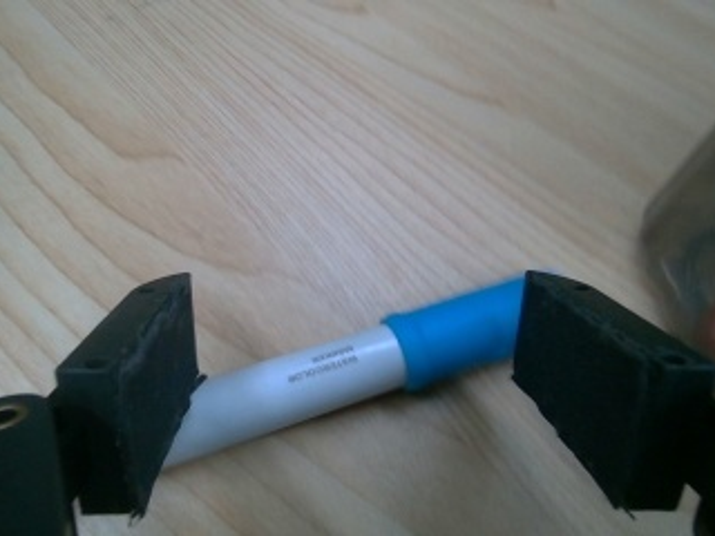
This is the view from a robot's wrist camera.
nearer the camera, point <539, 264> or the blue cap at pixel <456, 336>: The blue cap at pixel <456, 336>
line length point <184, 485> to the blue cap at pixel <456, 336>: 6.7 centimetres
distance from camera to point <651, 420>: 6.6 centimetres
